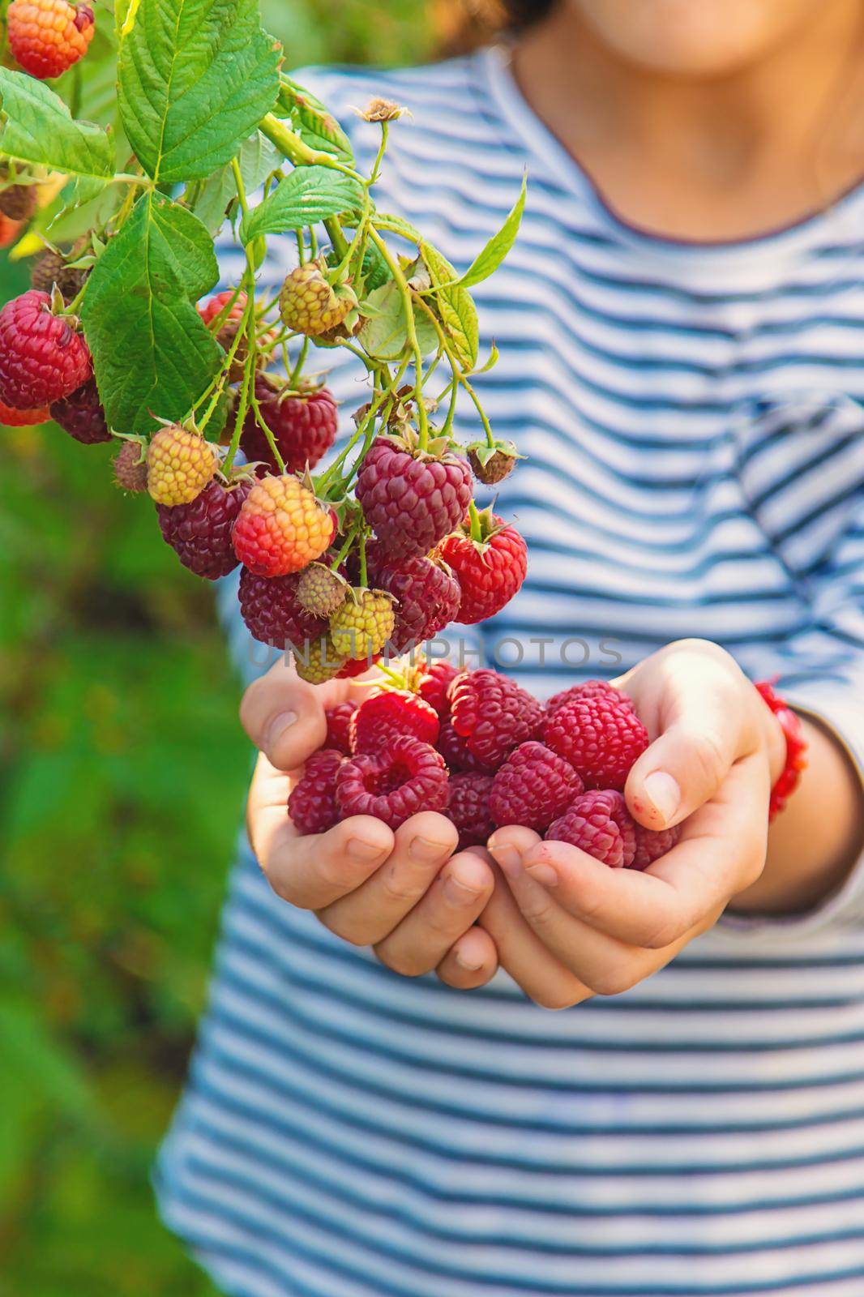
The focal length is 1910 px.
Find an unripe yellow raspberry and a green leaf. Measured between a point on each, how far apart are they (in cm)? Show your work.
Unripe yellow raspberry: pixel (179, 464), depth ~ 37.6 cm
Green leaf: pixel (152, 317), depth ~ 37.1 cm
Gap in the image plane ~ 2.9 cm
Depth gap = 37.6 - 37.1 = 0.5 cm
Straight-line distance = sqrt(gap in the image plane**2 + depth gap**2) = sqrt(2.9**2 + 0.5**2) = 2.9 cm
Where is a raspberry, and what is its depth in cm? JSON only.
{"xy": [412, 497], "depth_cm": 37.9}
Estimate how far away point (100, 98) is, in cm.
41.9
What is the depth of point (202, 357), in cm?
37.7
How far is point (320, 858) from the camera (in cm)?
45.9
